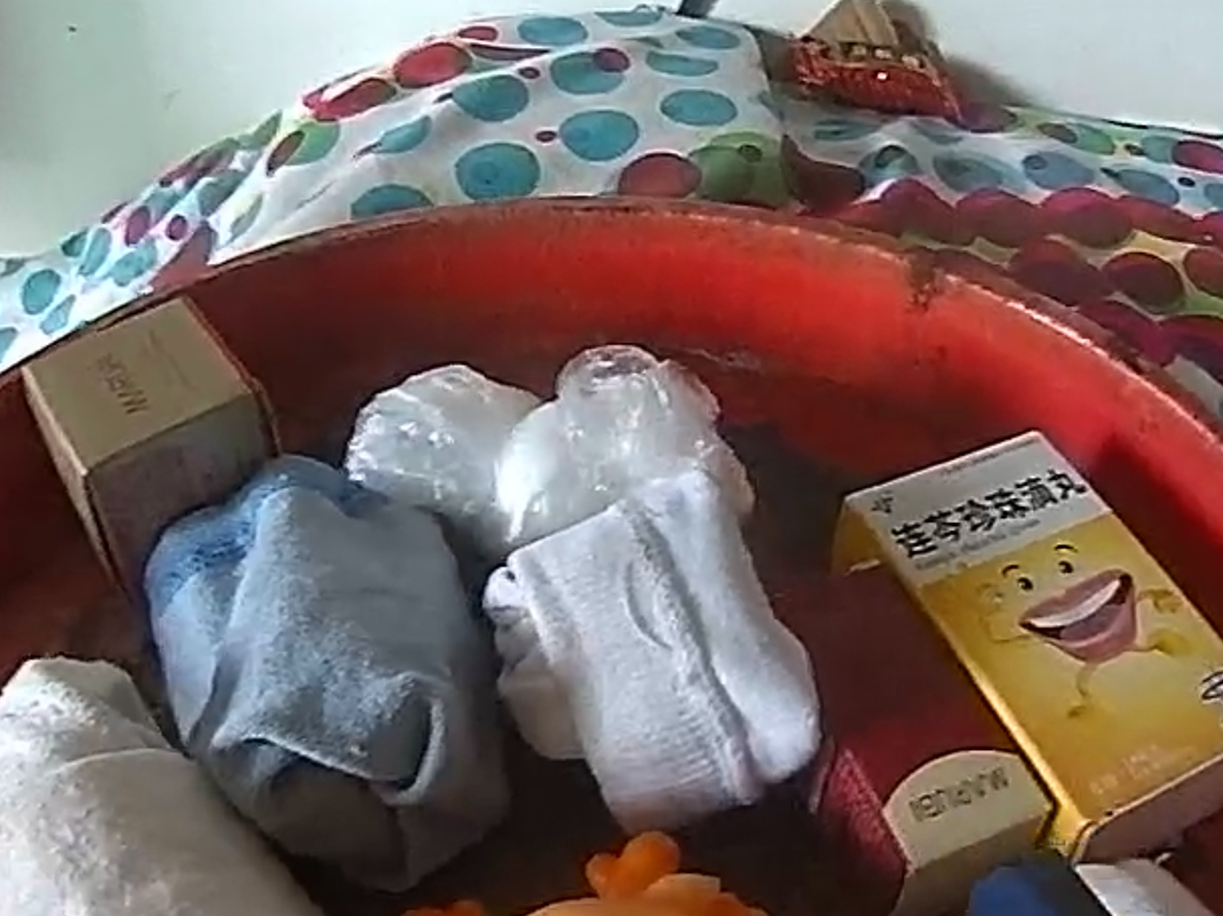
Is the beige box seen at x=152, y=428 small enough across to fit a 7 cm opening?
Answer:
Yes.
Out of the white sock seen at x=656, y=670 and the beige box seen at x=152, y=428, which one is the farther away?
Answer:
beige box
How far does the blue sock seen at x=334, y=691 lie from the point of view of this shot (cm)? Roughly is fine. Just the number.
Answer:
19
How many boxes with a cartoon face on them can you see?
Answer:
You can see one box with a cartoon face.
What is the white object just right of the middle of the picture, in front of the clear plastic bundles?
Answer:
It is a folded pair of white socks.
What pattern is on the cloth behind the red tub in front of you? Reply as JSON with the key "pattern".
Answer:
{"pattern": "polka dots"}
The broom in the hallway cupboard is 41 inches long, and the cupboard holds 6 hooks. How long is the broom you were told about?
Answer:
41 inches
